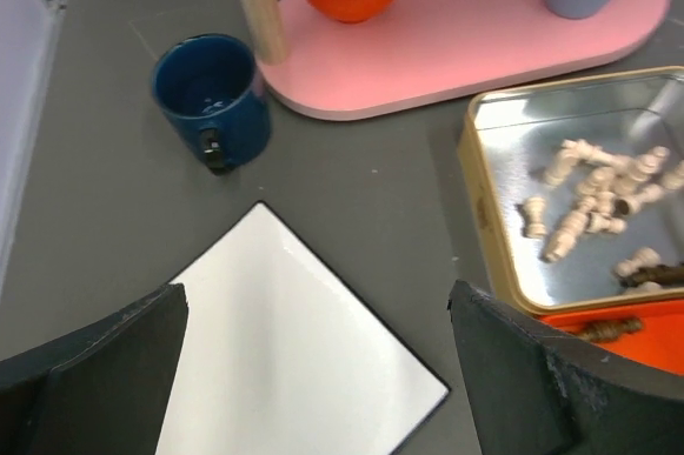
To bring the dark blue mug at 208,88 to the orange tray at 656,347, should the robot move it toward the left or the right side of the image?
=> right
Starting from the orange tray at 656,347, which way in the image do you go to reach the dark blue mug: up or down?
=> up
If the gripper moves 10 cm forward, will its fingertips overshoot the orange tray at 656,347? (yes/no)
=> yes
